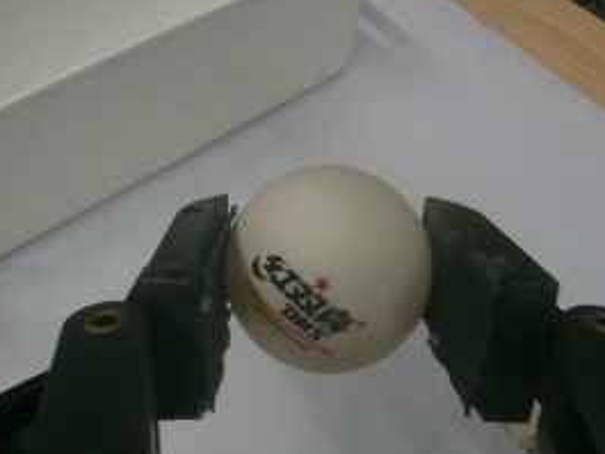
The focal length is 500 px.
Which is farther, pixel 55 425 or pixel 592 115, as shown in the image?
pixel 592 115

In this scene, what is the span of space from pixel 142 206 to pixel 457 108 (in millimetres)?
201

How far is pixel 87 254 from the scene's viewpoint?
257 mm

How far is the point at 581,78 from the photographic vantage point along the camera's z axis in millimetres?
357

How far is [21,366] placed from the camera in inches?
8.99

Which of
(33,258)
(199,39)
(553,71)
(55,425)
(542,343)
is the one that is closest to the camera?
(55,425)

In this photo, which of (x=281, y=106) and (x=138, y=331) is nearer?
(x=138, y=331)

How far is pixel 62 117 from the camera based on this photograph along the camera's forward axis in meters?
0.204

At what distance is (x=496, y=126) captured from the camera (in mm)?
308

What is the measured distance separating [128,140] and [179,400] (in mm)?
189

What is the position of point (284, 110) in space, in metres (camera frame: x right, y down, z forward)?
(-0.012, -0.073, 0.309)

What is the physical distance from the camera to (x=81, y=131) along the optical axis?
0.216m

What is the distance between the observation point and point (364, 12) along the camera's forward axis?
35.5cm

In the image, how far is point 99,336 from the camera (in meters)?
0.066

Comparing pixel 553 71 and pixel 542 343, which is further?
pixel 553 71

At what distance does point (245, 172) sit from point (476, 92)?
0.158 meters

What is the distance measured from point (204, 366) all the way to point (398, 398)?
171 millimetres

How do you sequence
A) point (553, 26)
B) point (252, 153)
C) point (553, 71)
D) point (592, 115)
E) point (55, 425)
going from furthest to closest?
1. point (553, 26)
2. point (553, 71)
3. point (592, 115)
4. point (252, 153)
5. point (55, 425)

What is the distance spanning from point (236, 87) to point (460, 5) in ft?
0.759

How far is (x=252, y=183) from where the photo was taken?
28.2 centimetres

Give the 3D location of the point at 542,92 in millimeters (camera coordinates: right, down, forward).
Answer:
(153, -86, 323)

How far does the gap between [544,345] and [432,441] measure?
0.165 metres

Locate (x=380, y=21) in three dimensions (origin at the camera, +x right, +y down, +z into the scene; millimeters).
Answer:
(55, -146, 351)
